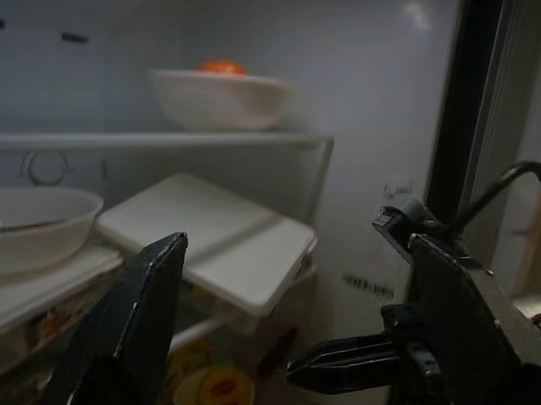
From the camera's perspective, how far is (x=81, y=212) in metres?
0.40

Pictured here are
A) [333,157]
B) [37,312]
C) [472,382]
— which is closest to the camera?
[472,382]

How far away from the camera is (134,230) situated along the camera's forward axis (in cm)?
38.1

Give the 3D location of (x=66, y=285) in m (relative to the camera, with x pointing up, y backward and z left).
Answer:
(-0.073, -0.330, 0.179)

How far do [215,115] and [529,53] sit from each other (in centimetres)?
30.0

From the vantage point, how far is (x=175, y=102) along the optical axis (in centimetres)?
37.6

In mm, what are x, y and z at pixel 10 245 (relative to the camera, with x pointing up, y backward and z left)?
(-35, -305, 210)

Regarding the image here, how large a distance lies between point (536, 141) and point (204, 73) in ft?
1.04

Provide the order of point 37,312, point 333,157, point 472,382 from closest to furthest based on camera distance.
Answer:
point 472,382
point 37,312
point 333,157

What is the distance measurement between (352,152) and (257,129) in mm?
124

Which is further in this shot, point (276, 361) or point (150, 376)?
point (276, 361)

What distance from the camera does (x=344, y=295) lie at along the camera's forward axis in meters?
0.49

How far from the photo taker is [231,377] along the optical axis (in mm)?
447

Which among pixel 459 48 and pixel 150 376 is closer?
pixel 150 376

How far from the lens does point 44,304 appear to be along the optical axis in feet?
1.02

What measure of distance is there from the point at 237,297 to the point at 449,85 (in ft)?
0.98

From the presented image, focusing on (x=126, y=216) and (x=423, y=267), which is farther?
(x=126, y=216)

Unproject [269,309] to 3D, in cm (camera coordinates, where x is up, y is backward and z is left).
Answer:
(-9.7, -34.2, 0.1)

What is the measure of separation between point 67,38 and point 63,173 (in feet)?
0.54

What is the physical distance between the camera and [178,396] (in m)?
0.41

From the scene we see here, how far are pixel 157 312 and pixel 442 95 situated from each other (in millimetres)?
395

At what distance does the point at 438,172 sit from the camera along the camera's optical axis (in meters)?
0.40

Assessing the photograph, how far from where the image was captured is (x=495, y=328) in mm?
69
